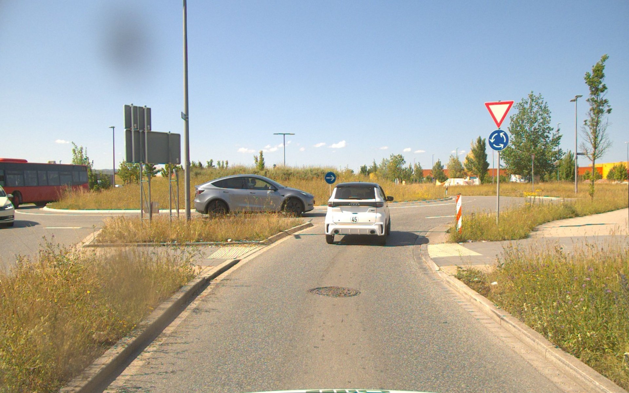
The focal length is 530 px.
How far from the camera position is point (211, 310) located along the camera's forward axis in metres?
6.44

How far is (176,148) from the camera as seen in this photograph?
1605 centimetres

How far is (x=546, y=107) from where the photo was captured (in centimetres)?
6132

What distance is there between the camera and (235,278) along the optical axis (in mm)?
8571

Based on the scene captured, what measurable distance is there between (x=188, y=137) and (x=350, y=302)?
29.1 ft

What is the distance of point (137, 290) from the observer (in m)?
5.79

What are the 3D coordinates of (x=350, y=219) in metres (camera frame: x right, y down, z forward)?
(0.74, 0.61, 12.83)

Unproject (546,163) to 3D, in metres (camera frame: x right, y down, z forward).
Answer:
(26.12, -3.29, 60.78)

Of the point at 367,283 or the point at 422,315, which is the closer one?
the point at 422,315

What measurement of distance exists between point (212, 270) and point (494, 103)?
33.3 feet

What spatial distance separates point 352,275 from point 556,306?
4.01 m

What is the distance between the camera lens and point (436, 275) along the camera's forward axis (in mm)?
8893

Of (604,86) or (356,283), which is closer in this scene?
(356,283)

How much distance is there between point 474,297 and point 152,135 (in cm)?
1121

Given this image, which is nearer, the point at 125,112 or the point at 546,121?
the point at 125,112

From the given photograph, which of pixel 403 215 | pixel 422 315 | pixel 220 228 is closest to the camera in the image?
pixel 422 315

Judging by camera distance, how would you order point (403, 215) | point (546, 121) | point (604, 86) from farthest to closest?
point (546, 121) → point (604, 86) → point (403, 215)

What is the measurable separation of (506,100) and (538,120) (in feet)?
166

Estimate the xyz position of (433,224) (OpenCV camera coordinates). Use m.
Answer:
(3.70, 0.97, 17.21)

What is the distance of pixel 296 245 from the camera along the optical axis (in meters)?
13.0

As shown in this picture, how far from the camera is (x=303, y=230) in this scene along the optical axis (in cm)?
1570

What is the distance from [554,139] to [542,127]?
2739 mm

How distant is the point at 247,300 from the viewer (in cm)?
698
